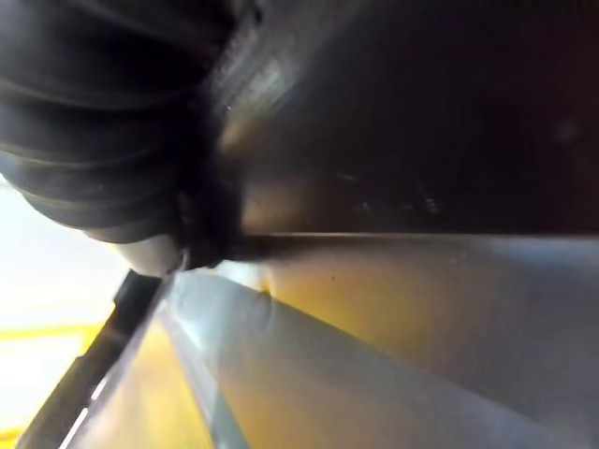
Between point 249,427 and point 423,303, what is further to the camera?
point 249,427

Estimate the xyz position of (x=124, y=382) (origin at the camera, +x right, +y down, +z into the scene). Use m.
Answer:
(-0.082, 0.071, 0.139)

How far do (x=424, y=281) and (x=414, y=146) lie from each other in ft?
0.065

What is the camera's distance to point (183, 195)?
2.70 inches

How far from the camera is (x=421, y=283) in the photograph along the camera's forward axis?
43 mm

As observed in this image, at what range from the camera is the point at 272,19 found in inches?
1.64

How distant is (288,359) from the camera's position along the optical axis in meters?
0.068

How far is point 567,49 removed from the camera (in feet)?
0.085

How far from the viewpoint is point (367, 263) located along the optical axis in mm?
49

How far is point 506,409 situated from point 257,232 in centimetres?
5.2

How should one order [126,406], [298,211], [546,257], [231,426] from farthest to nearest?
[126,406] > [231,426] > [298,211] > [546,257]

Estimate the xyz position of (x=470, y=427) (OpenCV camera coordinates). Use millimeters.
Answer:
(24, 26, 38)

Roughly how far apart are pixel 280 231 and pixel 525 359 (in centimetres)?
4.4

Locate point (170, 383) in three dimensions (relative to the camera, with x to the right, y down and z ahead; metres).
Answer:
(-0.047, 0.056, 0.110)

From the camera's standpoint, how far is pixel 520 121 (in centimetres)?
3.1

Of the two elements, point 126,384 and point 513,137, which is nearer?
point 513,137

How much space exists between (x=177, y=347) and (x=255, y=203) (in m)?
0.079

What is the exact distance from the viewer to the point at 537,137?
0.029 m

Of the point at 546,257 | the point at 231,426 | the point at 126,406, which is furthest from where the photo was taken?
the point at 126,406

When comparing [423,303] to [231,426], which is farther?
[231,426]

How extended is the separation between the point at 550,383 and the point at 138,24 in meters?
0.070

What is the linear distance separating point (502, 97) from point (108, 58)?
0.178ft

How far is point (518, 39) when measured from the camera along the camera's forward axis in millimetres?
28
